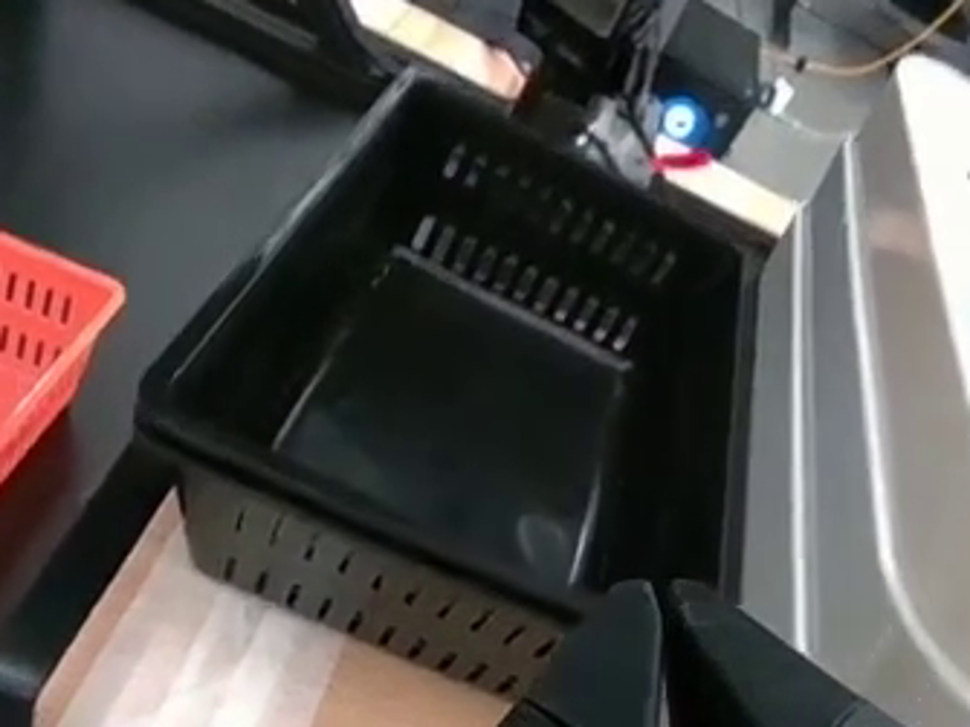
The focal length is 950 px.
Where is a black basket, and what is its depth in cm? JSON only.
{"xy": [444, 392], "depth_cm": 26.7}
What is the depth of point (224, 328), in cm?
17.7
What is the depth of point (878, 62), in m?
3.731
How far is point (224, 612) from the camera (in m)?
0.193
